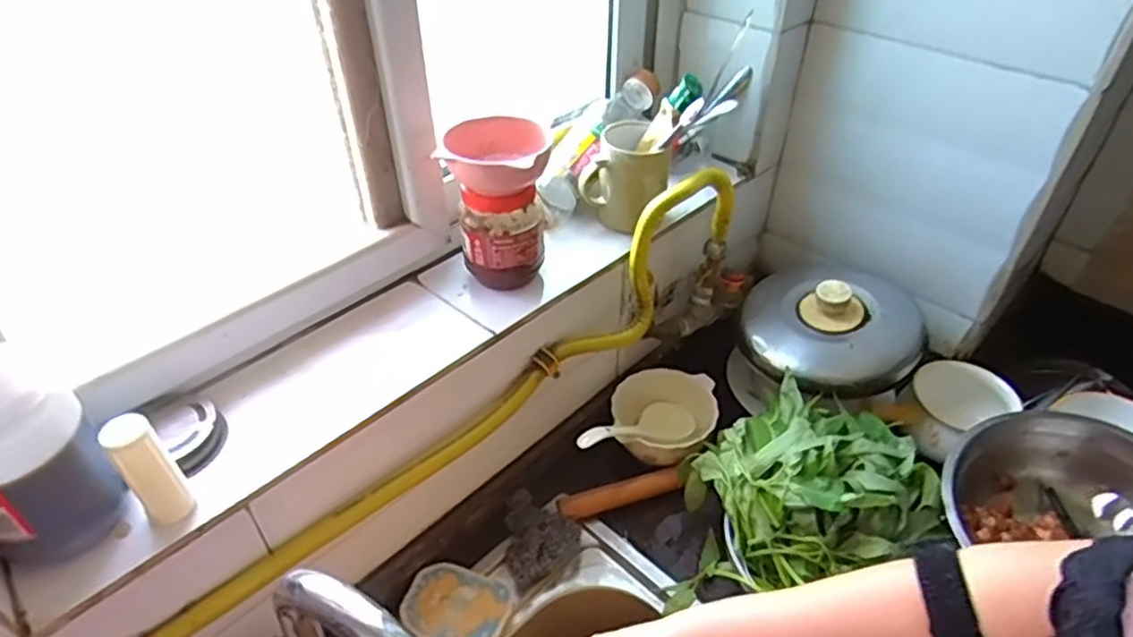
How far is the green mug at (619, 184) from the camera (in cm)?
78.6
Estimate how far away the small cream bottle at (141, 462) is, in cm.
47.9
